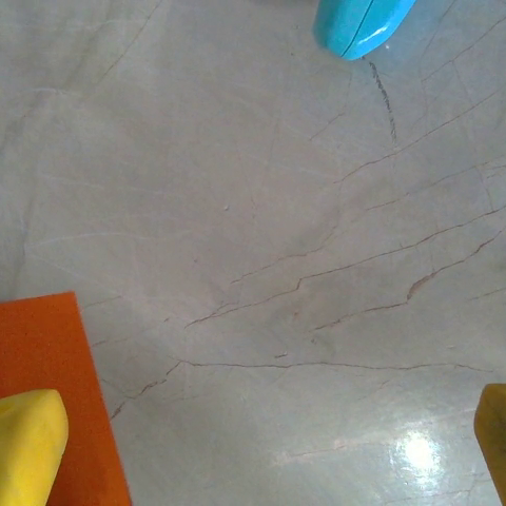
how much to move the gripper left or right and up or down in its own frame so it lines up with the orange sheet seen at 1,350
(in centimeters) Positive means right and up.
[-13.0, -5.8]

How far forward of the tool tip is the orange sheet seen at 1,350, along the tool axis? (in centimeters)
9.1

